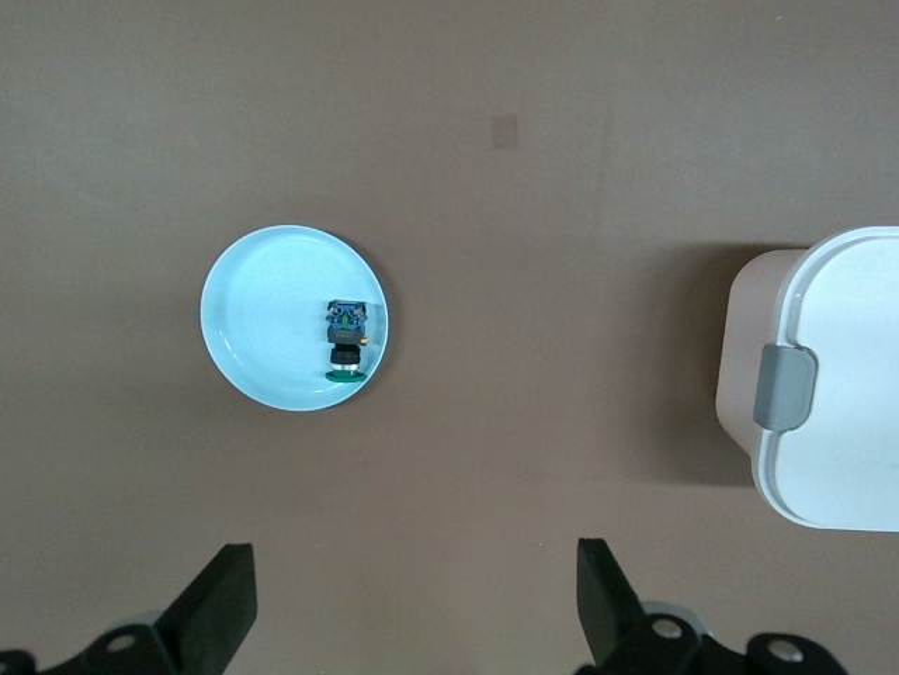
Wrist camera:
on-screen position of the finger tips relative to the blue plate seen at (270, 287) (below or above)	below
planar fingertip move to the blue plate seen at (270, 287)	17.4 centimetres left, then 8.4 centimetres up
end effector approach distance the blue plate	38.8 centimetres
